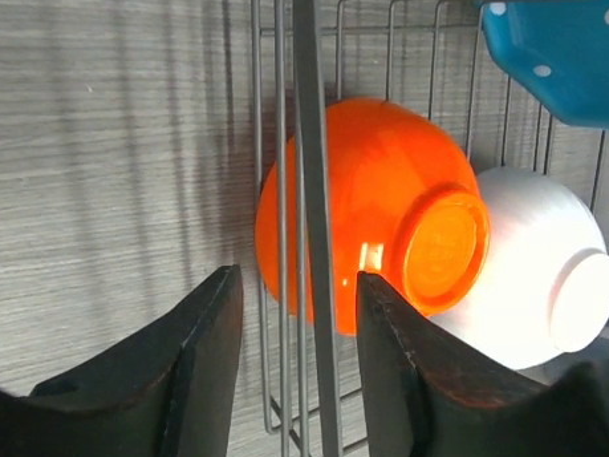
Is pixel <494, 137> nearer than 500 millimeters to the camera or not? Reply YES or NO. YES
What is the depth value of pixel <0, 71>? Use a full sentence. The distance from the camera to pixel <0, 71> is 199 millimeters.
What distance is there between pixel <494, 137> and pixel <538, 191>? Use a full sentence. From pixel <494, 137> to pixel <538, 191> it is 67 millimeters.
Which is nearer to the camera, would you say: pixel <538, 191> or pixel <118, 369>? Use a full sentence. Out of pixel <538, 191> and pixel <118, 369>, closest to the camera is pixel <118, 369>.
Estimate the distance from the camera to pixel <231, 88>. Use a full sentence. The range from the camera to pixel <231, 88> is 249 millimeters.
I wonder if pixel <350, 128> is further away from the camera than pixel <434, 428>. Reply YES or NO. YES
